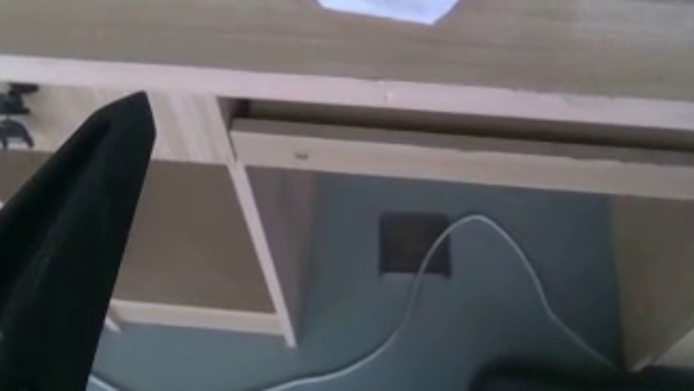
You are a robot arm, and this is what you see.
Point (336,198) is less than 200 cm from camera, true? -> Yes
